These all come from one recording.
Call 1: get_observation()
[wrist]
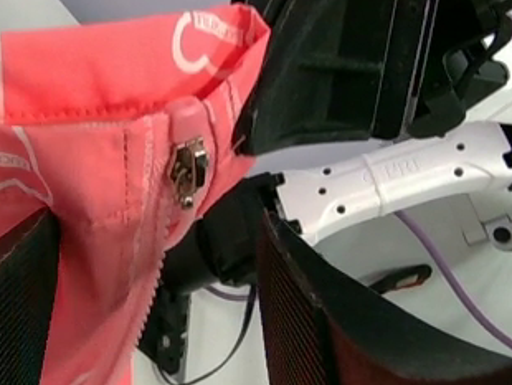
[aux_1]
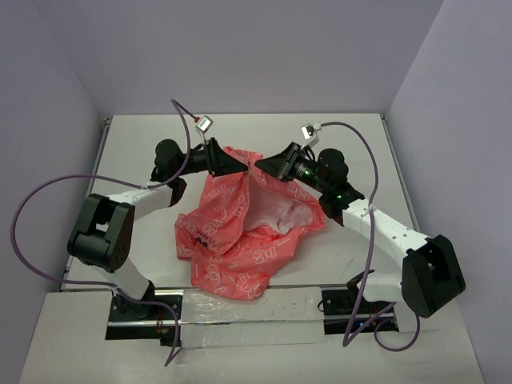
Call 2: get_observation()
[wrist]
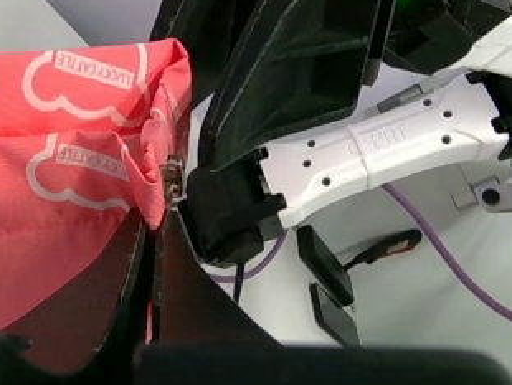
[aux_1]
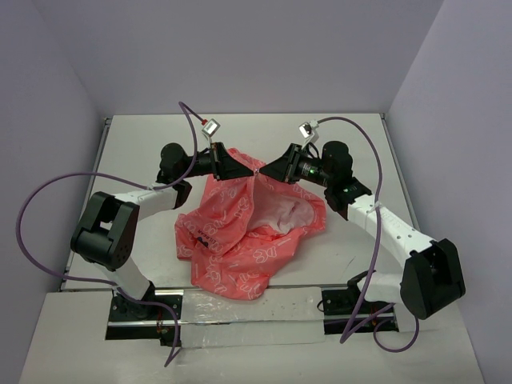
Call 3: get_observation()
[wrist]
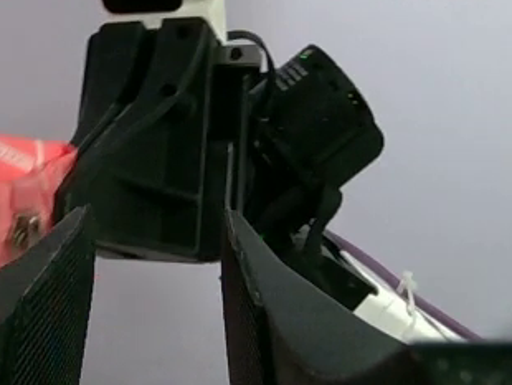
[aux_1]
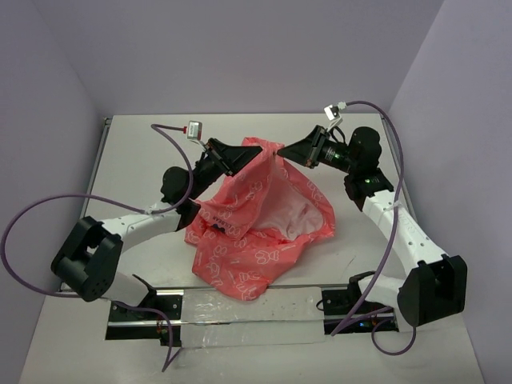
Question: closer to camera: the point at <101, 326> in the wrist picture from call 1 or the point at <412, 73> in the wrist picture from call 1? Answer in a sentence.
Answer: It looks like the point at <101, 326> in the wrist picture from call 1 is nearer.

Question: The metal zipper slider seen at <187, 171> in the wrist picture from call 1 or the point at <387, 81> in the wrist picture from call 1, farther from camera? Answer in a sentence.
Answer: The point at <387, 81> in the wrist picture from call 1 is deeper.

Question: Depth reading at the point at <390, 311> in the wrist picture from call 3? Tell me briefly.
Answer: Close to 16.1 inches.

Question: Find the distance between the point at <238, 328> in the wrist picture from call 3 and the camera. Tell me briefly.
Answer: 4.1 inches.

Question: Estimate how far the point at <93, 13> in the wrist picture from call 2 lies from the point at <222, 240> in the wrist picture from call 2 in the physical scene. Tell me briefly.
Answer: Approximately 13.6 inches.

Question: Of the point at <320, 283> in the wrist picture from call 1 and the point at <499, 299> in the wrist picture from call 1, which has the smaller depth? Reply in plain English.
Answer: The point at <320, 283> in the wrist picture from call 1, it seems.

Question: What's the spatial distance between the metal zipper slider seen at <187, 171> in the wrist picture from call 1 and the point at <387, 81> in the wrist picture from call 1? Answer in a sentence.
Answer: I'd say 3.8 inches.

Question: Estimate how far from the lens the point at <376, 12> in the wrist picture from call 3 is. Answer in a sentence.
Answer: The depth is 28.1 inches.

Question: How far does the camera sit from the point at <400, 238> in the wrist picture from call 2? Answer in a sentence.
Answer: It's 49.2 inches away.

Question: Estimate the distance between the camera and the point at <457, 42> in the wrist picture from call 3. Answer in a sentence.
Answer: The depth is 29.3 inches.

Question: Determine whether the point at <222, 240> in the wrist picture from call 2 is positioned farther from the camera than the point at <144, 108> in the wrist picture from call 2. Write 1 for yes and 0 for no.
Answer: 1

